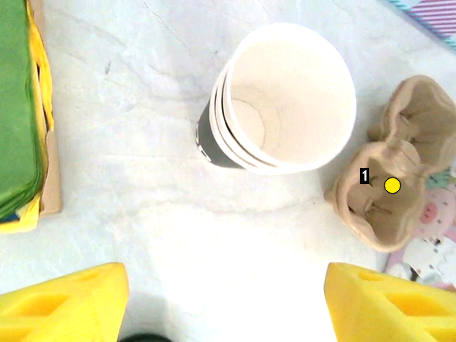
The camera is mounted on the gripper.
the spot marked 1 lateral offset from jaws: 0.200 m right
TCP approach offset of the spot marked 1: 0.221 m
